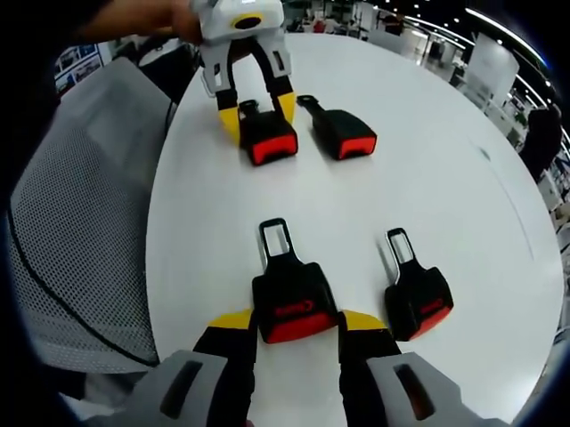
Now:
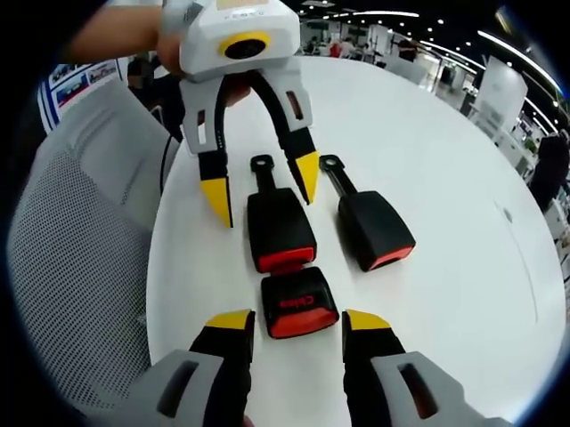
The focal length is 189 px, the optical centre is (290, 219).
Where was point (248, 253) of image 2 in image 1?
[242, 155]
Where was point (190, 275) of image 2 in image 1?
[191, 180]
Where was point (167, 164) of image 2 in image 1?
[169, 122]
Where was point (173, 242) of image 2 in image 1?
[177, 163]
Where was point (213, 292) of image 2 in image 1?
[210, 187]
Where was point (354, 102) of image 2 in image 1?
[331, 65]
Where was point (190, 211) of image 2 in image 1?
[191, 141]
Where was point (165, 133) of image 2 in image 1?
[167, 99]
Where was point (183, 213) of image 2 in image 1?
[185, 144]
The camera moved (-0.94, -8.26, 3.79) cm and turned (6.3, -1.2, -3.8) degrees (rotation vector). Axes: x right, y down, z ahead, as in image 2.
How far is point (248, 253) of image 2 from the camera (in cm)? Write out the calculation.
In image 1: (242, 155)
Lens distortion: small
With the camera's turn undone = (242, 155) rotated by (-6.3, 1.2, 3.8) degrees = (251, 175)
Shift in y = 175 - 253 = -78 px
Pixels from centre = 175 - 219 = -44 px
Depth = (focal length * move down - pixels from centre * move ahead) / shift = (189 * (-8.26) - (-44) * 3.79) / (-78) = (-1561.14 - (-166.76)) / (-78) = -1394.38 / (-78) = 17.9 cm
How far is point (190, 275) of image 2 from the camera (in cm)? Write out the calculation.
In image 1: (191, 180)
Lens distortion: too large to triangulate
Depth by eye ≈ 15.6 cm
